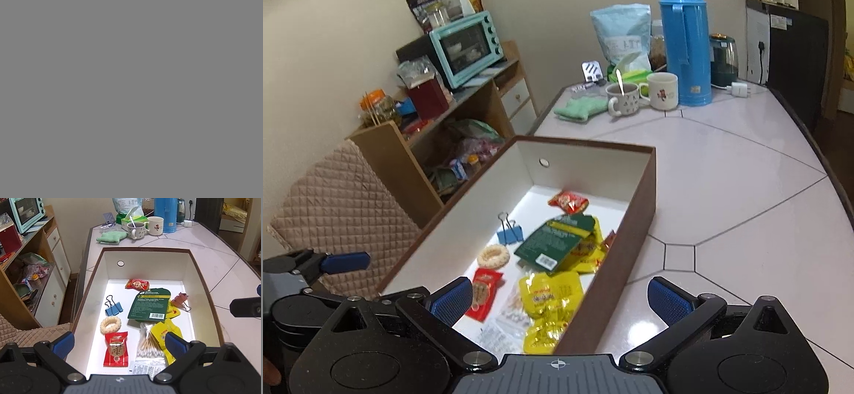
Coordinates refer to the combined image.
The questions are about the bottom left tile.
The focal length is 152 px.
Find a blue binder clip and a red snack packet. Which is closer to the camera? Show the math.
Blue binder clip: at (113, 306), depth ~ 38.8 cm
Red snack packet: at (137, 284), depth ~ 43.5 cm
Comparison: 38.8 < 43.5
Closer to the camera: blue binder clip
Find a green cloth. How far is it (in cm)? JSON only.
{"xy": [111, 236], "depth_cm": 66.4}
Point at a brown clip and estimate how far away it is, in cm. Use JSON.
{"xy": [180, 299], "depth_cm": 36.8}
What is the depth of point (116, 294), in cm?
43.8
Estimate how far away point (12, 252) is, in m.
0.652
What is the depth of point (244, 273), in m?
0.472
